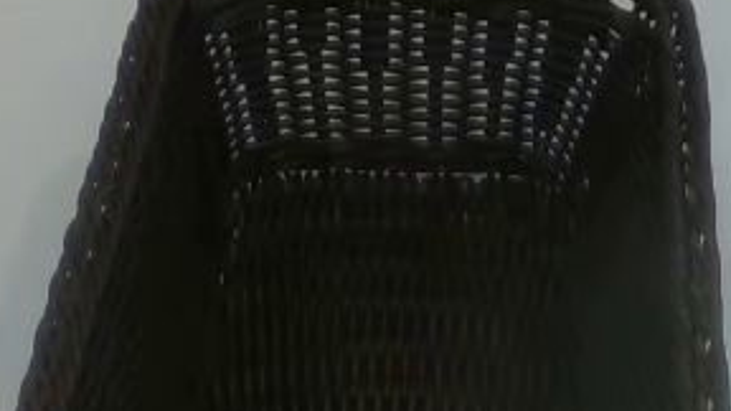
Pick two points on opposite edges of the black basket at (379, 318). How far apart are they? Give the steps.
Actual size ≈ 20.1 cm
Edges: (40, 319), (725, 340)
Apparent size = √((725 − 40)² + (340 − 319)²) = 685 px
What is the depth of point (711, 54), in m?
0.703
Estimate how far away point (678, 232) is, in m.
0.486
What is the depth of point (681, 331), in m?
0.459
